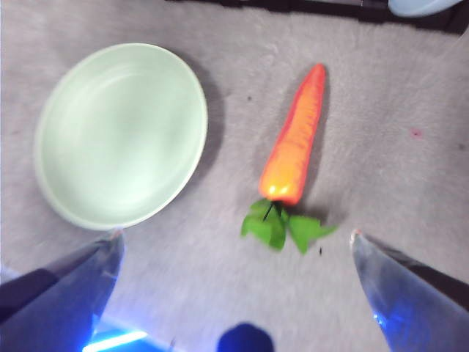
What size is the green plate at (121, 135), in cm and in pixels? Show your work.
Physical size ≈ 20.0 cm
Opposite edges: (69, 220), (170, 53)
Size in the image = √((170 - 69)² + (220 - 53)²) = 195 px
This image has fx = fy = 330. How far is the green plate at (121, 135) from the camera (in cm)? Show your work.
Depth = focal length × physical size / size in the image = 330 × 20.0 / 195 = 33.8 cm
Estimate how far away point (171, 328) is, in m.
0.31
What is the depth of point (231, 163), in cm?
32.9
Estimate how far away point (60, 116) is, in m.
0.39
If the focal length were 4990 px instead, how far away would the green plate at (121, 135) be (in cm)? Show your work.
Depth = focal length × physical size / size in the image = 4990 × 20.0 / 195 = 511.8 cm
